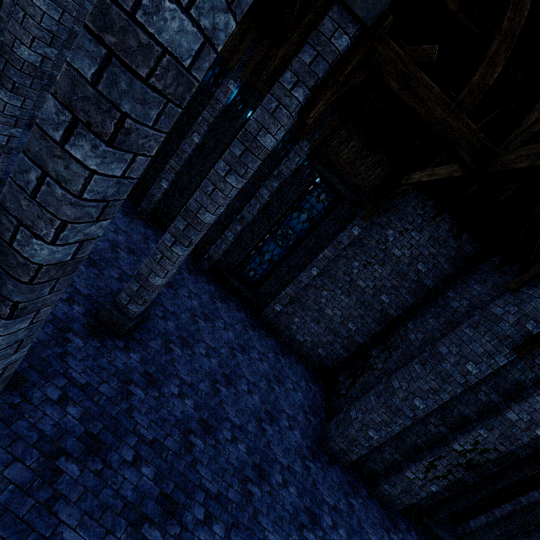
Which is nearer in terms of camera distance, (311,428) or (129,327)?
(129,327)

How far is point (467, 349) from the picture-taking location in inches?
243

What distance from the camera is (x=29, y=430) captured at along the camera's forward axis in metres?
3.69

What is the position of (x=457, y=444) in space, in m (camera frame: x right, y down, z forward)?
(4.74, 4.40, 6.82)

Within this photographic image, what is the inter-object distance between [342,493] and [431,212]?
329 inches

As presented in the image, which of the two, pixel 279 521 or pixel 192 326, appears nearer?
pixel 279 521

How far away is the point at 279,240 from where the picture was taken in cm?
996

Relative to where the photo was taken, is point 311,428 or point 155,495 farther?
point 311,428

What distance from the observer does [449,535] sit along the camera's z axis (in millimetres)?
7750

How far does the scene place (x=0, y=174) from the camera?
5559 millimetres

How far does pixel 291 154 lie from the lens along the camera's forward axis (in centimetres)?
866

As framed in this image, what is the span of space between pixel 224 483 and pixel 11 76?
808 centimetres

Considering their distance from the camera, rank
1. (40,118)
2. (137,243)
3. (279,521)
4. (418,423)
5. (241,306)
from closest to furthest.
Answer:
1. (40,118)
2. (279,521)
3. (418,423)
4. (137,243)
5. (241,306)

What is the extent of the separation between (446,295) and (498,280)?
146 cm

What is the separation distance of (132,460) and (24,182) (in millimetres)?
4424

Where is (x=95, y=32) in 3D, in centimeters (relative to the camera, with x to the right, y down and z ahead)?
(-93, -126, 144)

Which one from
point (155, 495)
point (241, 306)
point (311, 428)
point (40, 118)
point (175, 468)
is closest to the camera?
point (40, 118)

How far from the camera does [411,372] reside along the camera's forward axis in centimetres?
699

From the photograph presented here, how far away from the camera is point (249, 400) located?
23.0ft

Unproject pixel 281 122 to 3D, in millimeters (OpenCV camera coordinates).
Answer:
(177, -2286, 4191)

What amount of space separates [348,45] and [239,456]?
751 centimetres

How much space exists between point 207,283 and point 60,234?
26.5ft

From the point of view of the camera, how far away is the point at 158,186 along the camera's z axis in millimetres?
9625
